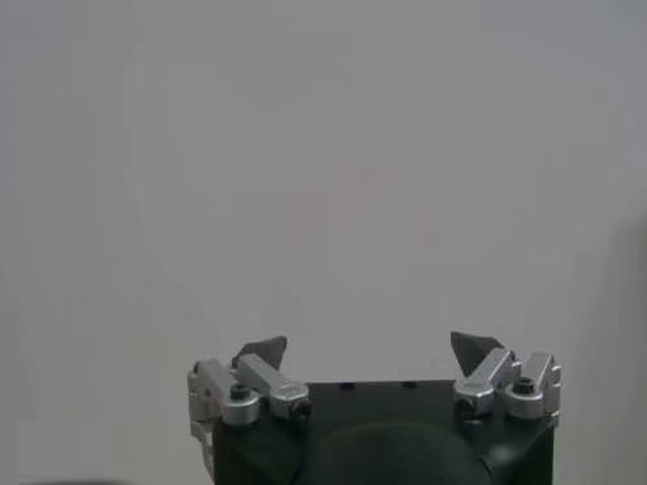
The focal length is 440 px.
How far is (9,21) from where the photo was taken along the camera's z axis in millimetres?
676

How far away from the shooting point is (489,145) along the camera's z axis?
605mm

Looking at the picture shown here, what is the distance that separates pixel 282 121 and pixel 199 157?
12.9 cm

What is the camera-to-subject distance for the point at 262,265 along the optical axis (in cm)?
61.7

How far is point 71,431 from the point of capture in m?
0.611

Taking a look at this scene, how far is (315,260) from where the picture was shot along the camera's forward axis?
0.609m

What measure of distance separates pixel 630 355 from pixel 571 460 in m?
0.164

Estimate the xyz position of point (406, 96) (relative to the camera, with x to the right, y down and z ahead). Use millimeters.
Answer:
(120, -210, 621)

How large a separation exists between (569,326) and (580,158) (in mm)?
238

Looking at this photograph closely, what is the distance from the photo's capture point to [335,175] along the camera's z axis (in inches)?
24.25

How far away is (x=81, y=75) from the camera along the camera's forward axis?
66.1 cm

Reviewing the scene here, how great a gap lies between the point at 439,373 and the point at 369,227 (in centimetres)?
22.1

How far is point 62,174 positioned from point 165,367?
1.021 ft

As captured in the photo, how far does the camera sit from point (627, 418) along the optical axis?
544 millimetres

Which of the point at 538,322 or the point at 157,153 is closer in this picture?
the point at 538,322

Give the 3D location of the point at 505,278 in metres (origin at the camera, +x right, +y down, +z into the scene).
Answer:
(0.252, 0.050, 0.582)

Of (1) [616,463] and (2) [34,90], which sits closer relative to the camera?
(1) [616,463]

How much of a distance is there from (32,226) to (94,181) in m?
0.106

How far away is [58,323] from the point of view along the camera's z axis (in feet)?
2.056

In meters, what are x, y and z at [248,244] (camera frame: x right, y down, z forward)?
(-0.104, 0.003, 0.621)
